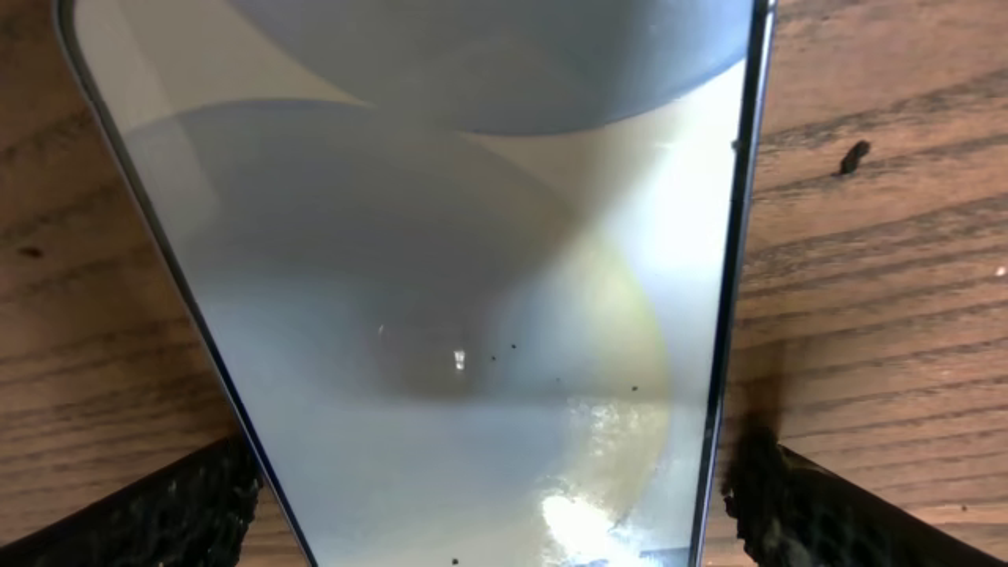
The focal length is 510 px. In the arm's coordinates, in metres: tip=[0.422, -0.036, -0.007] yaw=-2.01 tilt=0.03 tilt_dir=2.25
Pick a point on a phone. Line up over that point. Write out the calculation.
Phone: at (457, 284)
Where the gripper would land: (500, 465)
Offset right in the picture ≈ -0.007 m
Offset up in the picture ≈ 0.042 m
Picture right, in the arm's axes = (cos(yaw), sin(yaw)) = (cos(-2.01), sin(-2.01)) = (-0.425, -0.905)
Picture up, in the arm's axes = (-sin(yaw), cos(yaw)) = (0.905, -0.425)
Move = offset right × picture right + offset up × picture up = -0.007 × (-0.425, -0.905) + 0.042 × (0.905, -0.425) = (0.041, -0.012) m
Target = tip + move = (0.422, -0.036) + (0.041, -0.012) = (0.463, -0.048) m
Distance to move = √(0.041² + (-0.012)²) = 0.043 m
Lined up before the move (within 0.02 m)? 0.043 ≥ 0.02, so no
